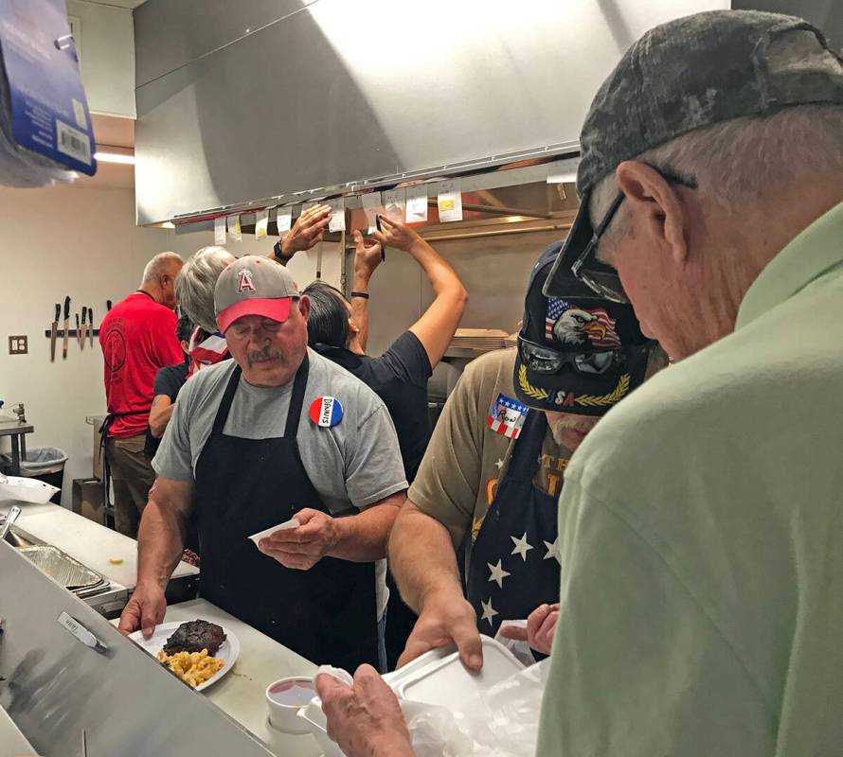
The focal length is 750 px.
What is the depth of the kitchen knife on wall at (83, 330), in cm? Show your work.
Edge pixels: (85, 306), (81, 350)
Real span: about 38.5 cm
Span in pixels = sqrt((85 - 81)^2 + (350 - 306)^2) = 44 px
Depth = focal length * real span / span in pixels = 750 * 38.5 / 44 = 656.2 cm
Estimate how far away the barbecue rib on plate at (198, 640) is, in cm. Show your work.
Edge pixels: (168, 638), (225, 640)
Real span: about 13.1 cm
Span in pixels = sqrt((225 - 168)^2 + (640 - 638)^2) = 57 px
Depth = focal length * real span / span in pixels = 750 * 13.1 / 57 = 172.4 cm
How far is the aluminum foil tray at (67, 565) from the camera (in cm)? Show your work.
Edge pixels: (18, 548), (106, 584)
Real span: about 26.9 cm
Span in pixels = sqrt((106 - 18)^2 + (584 - 548)^2) = 95 px
Depth = focal length * real span / span in pixels = 750 * 26.9 / 95 = 212.4 cm
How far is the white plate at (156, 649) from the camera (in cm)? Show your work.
Edge pixels: (135, 632), (207, 688)
Real span: about 21.1 cm
Span in pixels = sqrt((207 - 135)^2 + (688 - 632)^2) = 91 px
Depth = focal length * real span / span in pixels = 750 * 21.1 / 91 = 173.9 cm
